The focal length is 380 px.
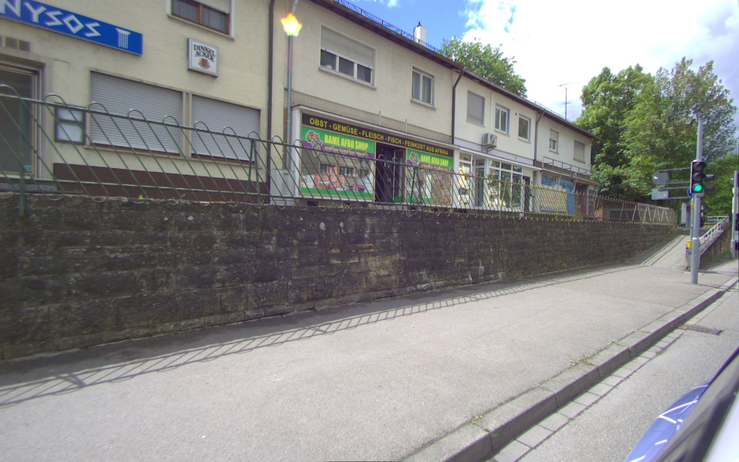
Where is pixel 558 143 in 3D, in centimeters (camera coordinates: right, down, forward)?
(1276, -527, 2511)

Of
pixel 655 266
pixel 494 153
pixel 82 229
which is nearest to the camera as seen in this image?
pixel 82 229

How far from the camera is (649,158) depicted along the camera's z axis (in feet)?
89.7

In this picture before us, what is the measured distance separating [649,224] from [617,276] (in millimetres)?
10955

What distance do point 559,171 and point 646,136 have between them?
591 centimetres

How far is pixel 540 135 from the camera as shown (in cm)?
2298

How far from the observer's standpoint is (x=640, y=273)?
37.3 ft

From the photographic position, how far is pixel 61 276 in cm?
363

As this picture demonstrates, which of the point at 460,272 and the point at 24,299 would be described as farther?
the point at 460,272

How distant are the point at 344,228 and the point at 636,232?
1663 cm

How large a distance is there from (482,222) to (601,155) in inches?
1190

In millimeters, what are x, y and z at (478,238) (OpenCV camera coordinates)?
(2553, 262, 8543)

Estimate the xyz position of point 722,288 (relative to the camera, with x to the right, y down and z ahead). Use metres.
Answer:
(8.39, 1.41, 8.96)

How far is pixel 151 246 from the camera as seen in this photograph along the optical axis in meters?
4.20

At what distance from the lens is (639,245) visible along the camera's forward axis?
674 inches

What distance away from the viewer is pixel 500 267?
8975mm

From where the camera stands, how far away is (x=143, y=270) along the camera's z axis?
13.5 ft

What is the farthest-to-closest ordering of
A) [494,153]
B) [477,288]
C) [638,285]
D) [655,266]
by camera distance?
[494,153]
[655,266]
[638,285]
[477,288]

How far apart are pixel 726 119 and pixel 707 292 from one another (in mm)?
23005

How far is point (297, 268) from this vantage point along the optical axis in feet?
17.6

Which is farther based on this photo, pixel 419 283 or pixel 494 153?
pixel 494 153

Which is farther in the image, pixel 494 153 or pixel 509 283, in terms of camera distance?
pixel 494 153

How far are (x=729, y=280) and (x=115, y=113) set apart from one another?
1521 cm
